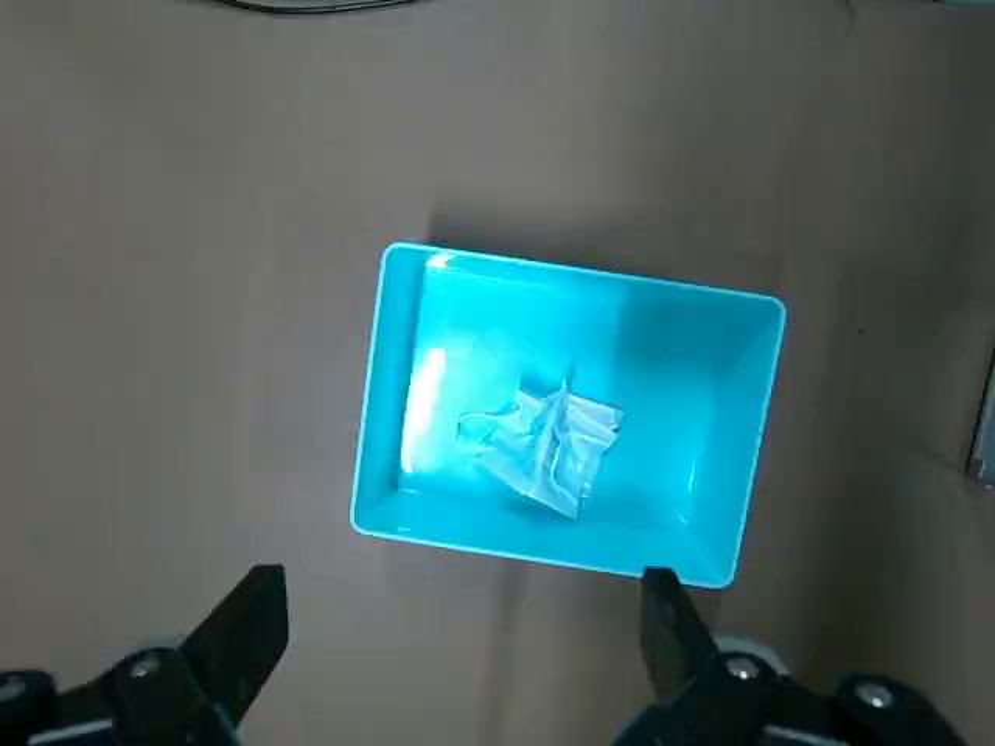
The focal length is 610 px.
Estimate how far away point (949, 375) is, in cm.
57.1
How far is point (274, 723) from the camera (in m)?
0.631
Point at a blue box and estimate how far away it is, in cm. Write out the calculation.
Pixel: (387, 389)
Opposite edges: (366, 385), (760, 445)
Span in pixels = √((760 - 366)² + (445 - 385)²) = 399 px
Physical span ≈ 32.4 cm
Depth = focal length · physical span / span in pixels = 610 · 32.4 / 399 = 49.5 cm
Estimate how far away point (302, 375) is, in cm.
59.3
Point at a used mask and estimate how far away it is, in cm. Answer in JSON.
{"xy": [541, 439], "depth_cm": 53.4}
